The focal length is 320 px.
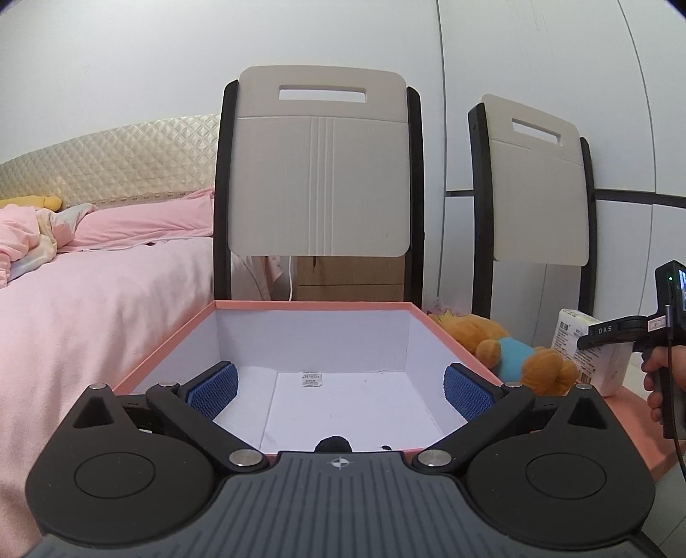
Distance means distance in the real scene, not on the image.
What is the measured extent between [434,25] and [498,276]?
134.1 cm

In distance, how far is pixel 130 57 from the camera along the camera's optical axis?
40.38 inches

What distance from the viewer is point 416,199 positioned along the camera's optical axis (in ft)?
1.653

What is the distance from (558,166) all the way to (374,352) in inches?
21.66

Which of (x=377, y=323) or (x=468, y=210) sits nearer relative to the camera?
(x=377, y=323)

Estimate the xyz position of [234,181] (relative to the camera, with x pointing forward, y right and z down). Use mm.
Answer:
(472, -170, -169)

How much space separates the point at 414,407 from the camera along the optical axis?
15.68 inches

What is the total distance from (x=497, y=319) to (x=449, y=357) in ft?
2.727

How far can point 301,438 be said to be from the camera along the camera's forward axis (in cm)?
33.3

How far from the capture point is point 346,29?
3.853 ft

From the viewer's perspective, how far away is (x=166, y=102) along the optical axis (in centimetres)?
112.7

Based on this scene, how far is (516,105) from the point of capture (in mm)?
512

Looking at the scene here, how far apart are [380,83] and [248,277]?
515mm

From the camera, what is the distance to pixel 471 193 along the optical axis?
1204 mm

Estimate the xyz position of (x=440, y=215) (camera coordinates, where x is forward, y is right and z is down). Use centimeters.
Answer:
(145.2, 47.2, -34.4)

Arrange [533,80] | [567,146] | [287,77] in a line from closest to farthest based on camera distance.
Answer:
1. [287,77]
2. [567,146]
3. [533,80]

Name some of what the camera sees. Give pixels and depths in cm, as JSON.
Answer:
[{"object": "open pink box", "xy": [309, 306], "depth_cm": 47.1}]

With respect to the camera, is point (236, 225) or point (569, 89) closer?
point (236, 225)
